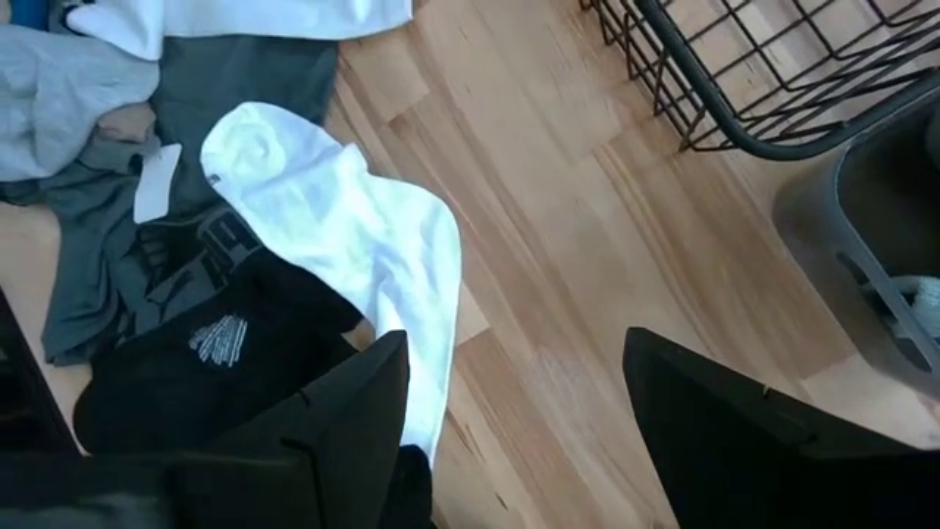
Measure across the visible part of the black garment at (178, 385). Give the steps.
Actual span: about 17.7 cm
Edges: (85, 446), (327, 288)
Span in pixels = sqrt((327 - 85)^2 + (446 - 288)^2) = 289 px
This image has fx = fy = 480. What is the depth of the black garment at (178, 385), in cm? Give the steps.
Distance from the camera = focal length * actual span / span in pixels = 480 * 17.7 / 289 = 29.4 cm
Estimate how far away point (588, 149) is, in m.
0.28
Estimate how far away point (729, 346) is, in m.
0.27
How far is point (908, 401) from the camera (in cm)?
25.2
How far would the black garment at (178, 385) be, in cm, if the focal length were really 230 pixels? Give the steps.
Distance from the camera = focal length * actual span / span in pixels = 230 * 17.7 / 289 = 14.1 cm
